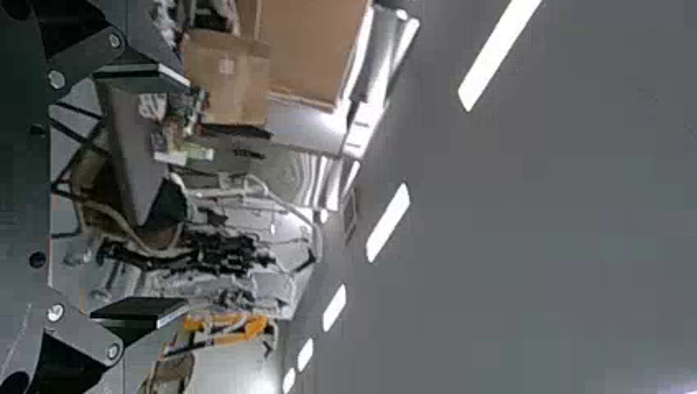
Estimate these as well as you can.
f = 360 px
which nearer the point at x=429, y=256 vs the point at x=474, y=307 - the point at x=474, y=307
distance from camera to the point at x=559, y=23 - 217 centimeters
closer to camera (the point at x=600, y=68 vs the point at x=480, y=197) - the point at x=600, y=68
the point at x=556, y=327 depth value - 184 centimeters
